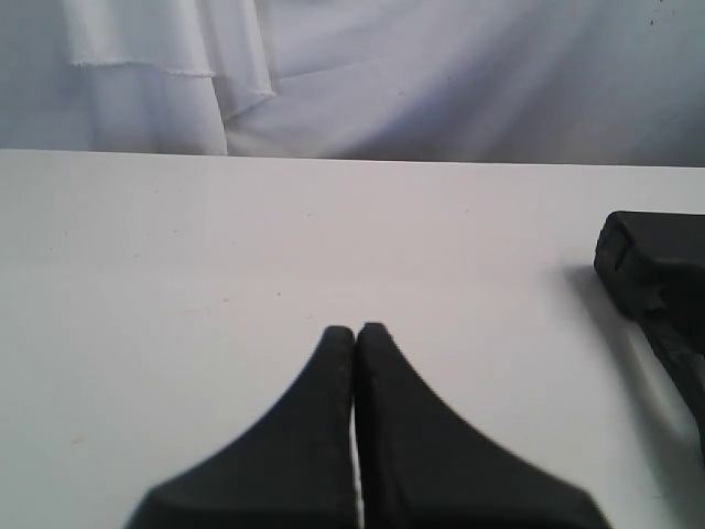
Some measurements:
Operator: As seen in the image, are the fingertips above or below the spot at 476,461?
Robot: Above.
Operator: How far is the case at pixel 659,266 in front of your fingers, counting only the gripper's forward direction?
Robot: 25.5 centimetres.
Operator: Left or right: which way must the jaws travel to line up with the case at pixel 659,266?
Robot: Right.
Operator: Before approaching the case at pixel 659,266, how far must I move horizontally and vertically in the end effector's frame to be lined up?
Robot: 21.7 centimetres to the right and 8.1 centimetres down.
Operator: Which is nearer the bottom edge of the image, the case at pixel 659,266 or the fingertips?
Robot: The fingertips.
